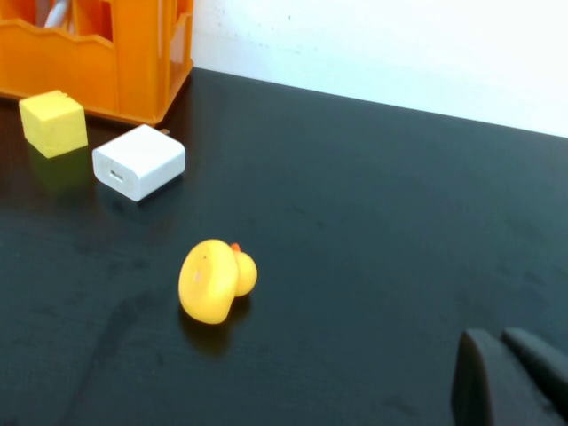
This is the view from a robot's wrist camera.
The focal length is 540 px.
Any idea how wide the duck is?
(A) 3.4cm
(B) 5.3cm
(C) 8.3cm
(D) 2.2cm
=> B
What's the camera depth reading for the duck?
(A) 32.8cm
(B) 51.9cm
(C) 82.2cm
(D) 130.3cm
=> A
